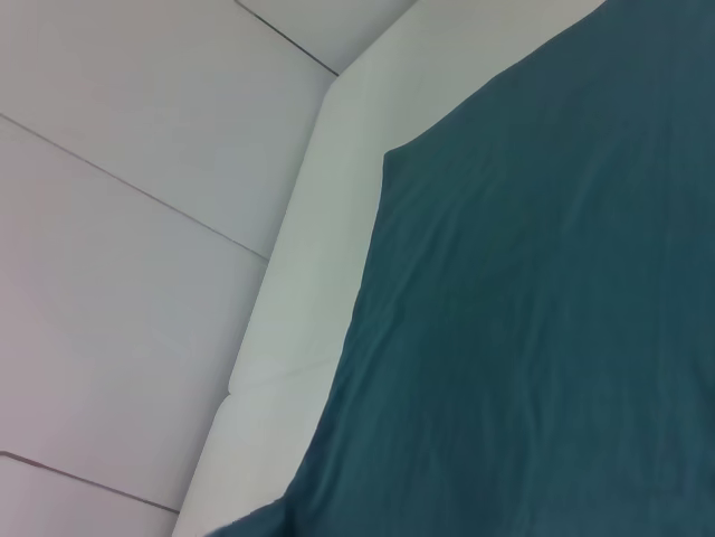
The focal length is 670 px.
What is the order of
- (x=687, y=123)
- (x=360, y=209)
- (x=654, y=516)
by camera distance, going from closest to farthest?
(x=654, y=516), (x=687, y=123), (x=360, y=209)

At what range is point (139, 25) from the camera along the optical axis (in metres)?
1.036

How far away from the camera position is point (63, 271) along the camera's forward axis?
89.5 centimetres

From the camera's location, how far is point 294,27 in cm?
114.5

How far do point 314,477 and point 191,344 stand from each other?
1.308 feet

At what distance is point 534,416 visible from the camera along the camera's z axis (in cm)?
43.3

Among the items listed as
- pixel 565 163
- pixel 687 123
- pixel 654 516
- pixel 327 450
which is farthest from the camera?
pixel 327 450

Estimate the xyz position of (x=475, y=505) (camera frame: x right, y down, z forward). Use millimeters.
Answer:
(72, 151, 440)

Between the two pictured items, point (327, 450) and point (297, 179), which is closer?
point (327, 450)

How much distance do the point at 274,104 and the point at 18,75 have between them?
15.14 inches

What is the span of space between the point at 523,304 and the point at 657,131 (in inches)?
5.86

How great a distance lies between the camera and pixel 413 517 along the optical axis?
48.2cm

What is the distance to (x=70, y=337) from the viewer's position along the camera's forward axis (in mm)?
875

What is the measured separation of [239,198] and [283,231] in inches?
3.45

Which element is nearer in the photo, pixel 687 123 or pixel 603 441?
pixel 603 441

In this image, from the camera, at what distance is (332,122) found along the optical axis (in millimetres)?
1100

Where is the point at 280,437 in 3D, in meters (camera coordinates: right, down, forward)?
(-0.089, 0.178, 0.724)

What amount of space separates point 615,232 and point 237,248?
2.270 ft

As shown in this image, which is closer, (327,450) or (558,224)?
(558,224)

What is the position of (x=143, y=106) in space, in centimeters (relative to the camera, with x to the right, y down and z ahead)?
(-32.8, -24.4, 101.3)

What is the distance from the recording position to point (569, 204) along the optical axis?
50.6 centimetres

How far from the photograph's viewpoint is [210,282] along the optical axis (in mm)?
1002

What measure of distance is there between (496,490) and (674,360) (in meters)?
0.138
